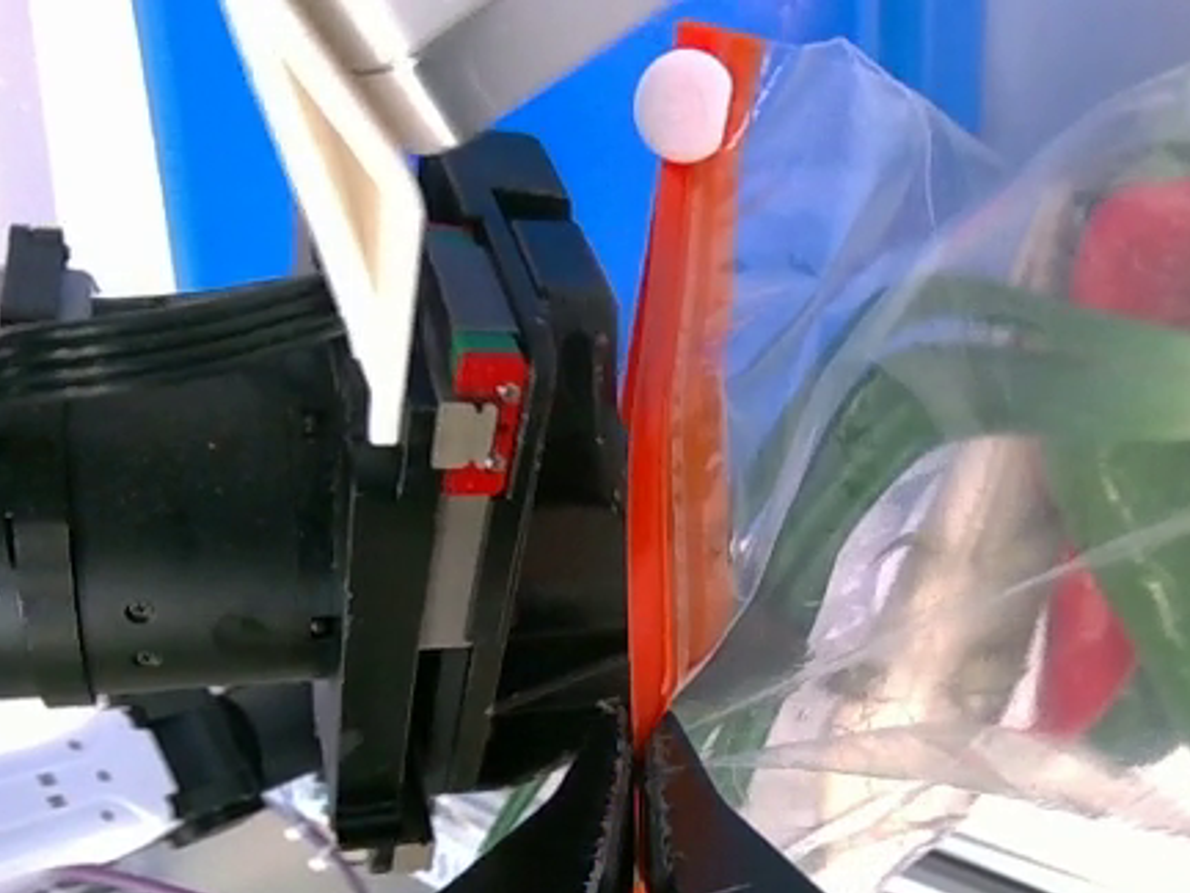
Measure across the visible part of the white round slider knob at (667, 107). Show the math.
Physical size ≈ 1.6 cm
Edge pixels: (634, 107), (728, 107)
Apparent size = 728 - 634 = 94 px
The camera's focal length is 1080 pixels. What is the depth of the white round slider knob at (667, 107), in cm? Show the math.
Distance from the camera = focal length × physical size / apparent size = 1080 × 1.6 / 94 = 18.4 cm
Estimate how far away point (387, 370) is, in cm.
13.6
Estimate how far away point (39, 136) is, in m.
0.740
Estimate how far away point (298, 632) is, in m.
0.168
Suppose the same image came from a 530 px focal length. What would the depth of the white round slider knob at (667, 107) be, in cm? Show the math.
Distance from the camera = focal length × physical size / apparent size = 530 × 1.6 / 94 = 9.0 cm
